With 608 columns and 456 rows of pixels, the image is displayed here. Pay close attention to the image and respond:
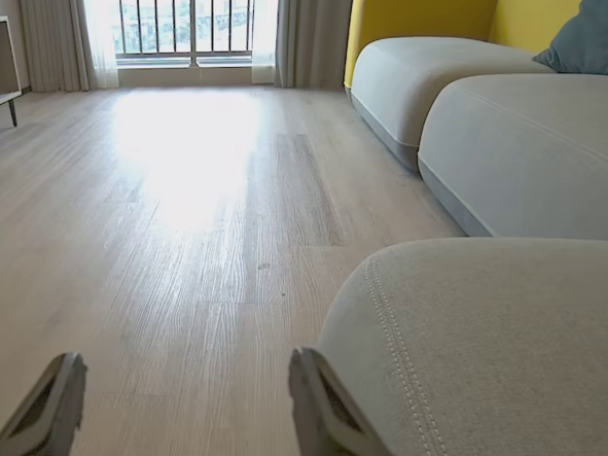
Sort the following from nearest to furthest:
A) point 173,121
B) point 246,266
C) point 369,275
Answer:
point 369,275 → point 246,266 → point 173,121

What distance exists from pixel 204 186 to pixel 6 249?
0.68m

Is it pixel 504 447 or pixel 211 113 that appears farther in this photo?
pixel 211 113

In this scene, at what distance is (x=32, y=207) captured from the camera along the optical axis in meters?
1.47

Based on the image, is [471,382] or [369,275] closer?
[471,382]

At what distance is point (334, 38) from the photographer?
355.6 centimetres

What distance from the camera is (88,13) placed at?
3207 mm

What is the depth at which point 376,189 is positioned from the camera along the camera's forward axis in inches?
68.14

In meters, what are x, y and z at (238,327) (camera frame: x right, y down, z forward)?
(-0.123, 0.193, 0.972)

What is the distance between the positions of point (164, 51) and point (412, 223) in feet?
8.93

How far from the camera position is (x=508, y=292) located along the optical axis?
1.453ft

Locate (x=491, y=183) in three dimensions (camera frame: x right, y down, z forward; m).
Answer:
(0.391, -0.088, 1.237)

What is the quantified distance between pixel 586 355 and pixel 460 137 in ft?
3.70

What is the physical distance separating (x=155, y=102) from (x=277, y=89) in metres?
0.83

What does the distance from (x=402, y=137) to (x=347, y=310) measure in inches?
55.26

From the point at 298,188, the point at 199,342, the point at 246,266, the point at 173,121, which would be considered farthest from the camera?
the point at 173,121

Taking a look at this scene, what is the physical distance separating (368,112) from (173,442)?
1867 mm

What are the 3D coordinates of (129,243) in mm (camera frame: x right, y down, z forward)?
(-447, 38, 1275)

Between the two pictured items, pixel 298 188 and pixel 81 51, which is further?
pixel 81 51

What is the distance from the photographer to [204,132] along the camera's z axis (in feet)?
7.72

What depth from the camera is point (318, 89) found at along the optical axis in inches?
137.75

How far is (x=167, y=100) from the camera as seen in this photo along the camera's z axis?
3036mm

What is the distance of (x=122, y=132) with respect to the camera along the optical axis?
233.1 cm
